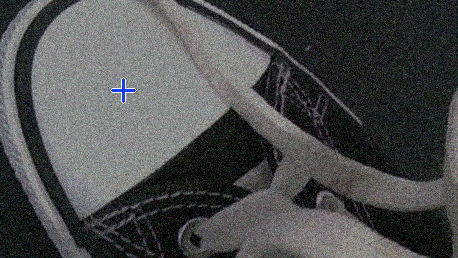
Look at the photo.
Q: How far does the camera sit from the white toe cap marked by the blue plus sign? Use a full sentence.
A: From the viewpoint of this photo, the white toe cap marked by the blue plus sign is 112 mm away.
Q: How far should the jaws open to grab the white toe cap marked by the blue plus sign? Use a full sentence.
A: Edge to edge, the white toe cap marked by the blue plus sign spans 41 mm.
